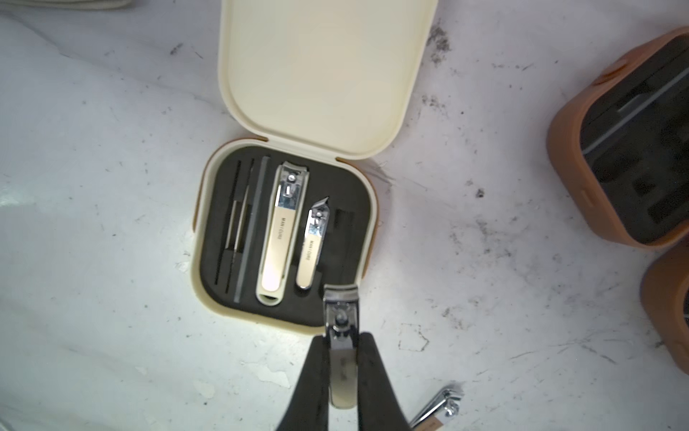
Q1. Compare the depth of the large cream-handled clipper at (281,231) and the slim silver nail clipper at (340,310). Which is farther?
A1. The large cream-handled clipper

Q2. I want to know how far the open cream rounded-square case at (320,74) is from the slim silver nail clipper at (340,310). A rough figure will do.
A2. About 12 centimeters

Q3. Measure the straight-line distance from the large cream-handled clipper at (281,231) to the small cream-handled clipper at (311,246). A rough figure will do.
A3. About 2 centimeters

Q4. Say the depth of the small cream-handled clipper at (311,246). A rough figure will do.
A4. About 15 centimeters

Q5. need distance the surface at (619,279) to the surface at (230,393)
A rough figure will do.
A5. About 30 centimeters

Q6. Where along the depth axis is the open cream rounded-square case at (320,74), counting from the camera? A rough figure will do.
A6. About 14 centimeters

